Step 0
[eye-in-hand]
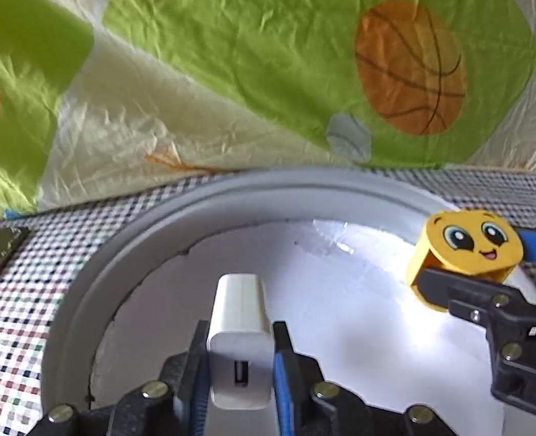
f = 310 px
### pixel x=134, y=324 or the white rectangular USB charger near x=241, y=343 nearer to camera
the white rectangular USB charger near x=241, y=343

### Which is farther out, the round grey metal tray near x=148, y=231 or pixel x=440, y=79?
pixel x=440, y=79

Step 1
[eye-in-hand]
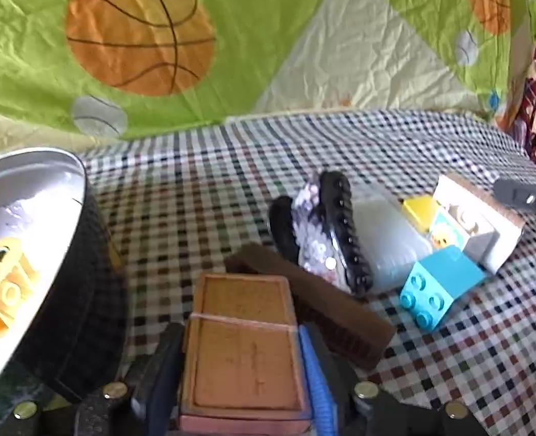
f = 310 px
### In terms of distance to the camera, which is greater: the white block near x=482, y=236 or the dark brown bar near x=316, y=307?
the white block

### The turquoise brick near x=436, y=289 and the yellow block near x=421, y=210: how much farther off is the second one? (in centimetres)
~6.0 centimetres

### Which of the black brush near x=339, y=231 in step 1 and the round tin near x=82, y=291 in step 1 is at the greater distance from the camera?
the black brush

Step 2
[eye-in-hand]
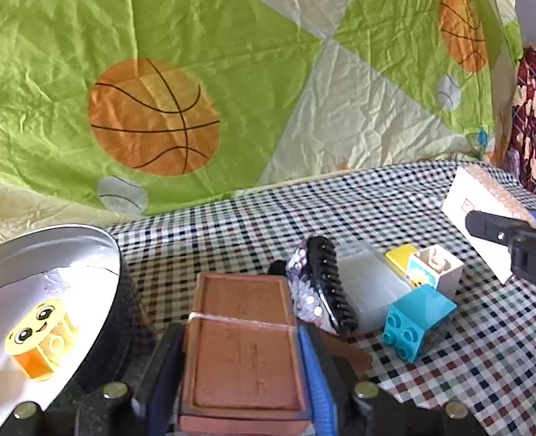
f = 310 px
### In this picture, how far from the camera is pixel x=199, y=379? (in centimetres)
~8.8 centimetres

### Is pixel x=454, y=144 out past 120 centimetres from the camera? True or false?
false

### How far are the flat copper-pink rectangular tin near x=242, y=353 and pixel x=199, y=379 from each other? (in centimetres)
~1.9 centimetres

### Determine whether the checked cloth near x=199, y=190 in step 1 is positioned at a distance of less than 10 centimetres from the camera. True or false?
false

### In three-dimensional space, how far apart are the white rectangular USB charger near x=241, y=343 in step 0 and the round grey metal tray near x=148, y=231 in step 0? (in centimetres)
~13.9 centimetres

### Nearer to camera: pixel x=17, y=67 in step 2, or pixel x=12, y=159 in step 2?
pixel x=17, y=67 in step 2

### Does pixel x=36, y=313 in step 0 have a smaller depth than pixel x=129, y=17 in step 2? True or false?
true

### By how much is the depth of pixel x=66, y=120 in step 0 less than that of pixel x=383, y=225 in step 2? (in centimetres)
6.9 centimetres

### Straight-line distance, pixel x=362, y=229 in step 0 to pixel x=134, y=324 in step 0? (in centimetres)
~18.9 centimetres

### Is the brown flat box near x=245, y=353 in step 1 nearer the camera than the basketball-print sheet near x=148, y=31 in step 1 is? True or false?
true

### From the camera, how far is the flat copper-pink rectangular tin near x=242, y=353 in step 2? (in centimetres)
~10.1 centimetres

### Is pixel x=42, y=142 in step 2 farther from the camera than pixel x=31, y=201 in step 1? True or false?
true

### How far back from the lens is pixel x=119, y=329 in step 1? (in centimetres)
~13.7 centimetres

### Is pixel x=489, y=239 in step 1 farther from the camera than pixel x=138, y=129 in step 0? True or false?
false

